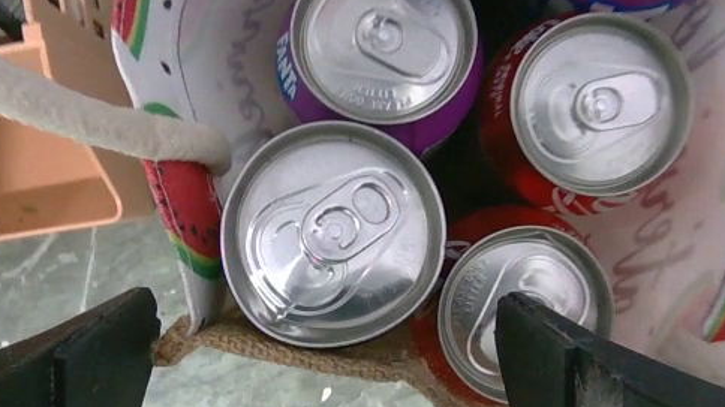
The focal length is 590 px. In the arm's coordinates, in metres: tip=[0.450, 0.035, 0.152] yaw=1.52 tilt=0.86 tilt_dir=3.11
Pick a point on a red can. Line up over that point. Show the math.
Red can: at (584, 106)
Going straight down, the gripper lands at: (336, 295)
Gap right in the picture ≈ 0.071 m
Gap up in the picture ≈ 0.052 m
Picture right, in the arm's axes = (cos(yaw), sin(yaw)) = (cos(1.52), sin(1.52)) = (0.051, 0.999)
Picture up, in the arm's axes = (-sin(yaw), cos(yaw)) = (-0.999, 0.051)
Move = gap right × picture right + gap up × picture up = 0.071 × (0.051, 0.999) + 0.052 × (-0.999, 0.051) = (-0.048, 0.074) m
New position = tip + move = (0.450, 0.035) + (-0.048, 0.074) = (0.402, 0.109) m
Length of the move = √((-0.048)² + 0.074²) = 0.088 m
Lined up before the move (within 0.02 m)? 0.088 ≥ 0.02, so no
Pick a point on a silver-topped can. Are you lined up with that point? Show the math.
Silver-topped can: at (331, 225)
Going straight down, the gripper lands at: (336, 295)
Gap right in the picture ≈ -0.001 m
Gap up in the picture ≈ 0.018 m
Picture right, in the arm's axes = (cos(yaw), sin(yaw)) = (cos(1.52), sin(1.52)) = (0.051, 0.999)
Picture up, in the arm's axes = (-sin(yaw), cos(yaw)) = (-0.999, 0.051)
Move = gap right × picture right + gap up × picture up = -0.001 × (0.051, 0.999) + 0.018 × (-0.999, 0.051) = (-0.018, 0.000) m
New position = tip + move = (0.450, 0.035) + (-0.018, 0.000) = (0.432, 0.035) m
Length of the move = √((-0.018)² + 0.000²) = 0.018 m
Lined up (within 0.02 m)? 0.018 < 0.02, so yes
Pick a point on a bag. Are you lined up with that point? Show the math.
Bag: at (707, 259)
Going straight down, the gripper lands at: (336, 295)
Gap right in the picture ≈ 0.112 m
Gap up in the picture ≈ 0.008 m
Picture right, in the arm's axes = (cos(yaw), sin(yaw)) = (cos(1.52), sin(1.52)) = (0.051, 0.999)
Picture up, in the arm's axes = (-sin(yaw), cos(yaw)) = (-0.999, 0.051)
Move = gap right × picture right + gap up × picture up = 0.112 × (0.051, 0.999) + 0.008 × (-0.999, 0.051) = (-0.002, 0.112) m
New position = tip + move = (0.450, 0.035) + (-0.002, 0.112) = (0.448, 0.147) m
Length of the move = √((-0.002)² + 0.112²) = 0.112 m
Lined up (within 0.02 m)? 0.112 ≥ 0.02, so no
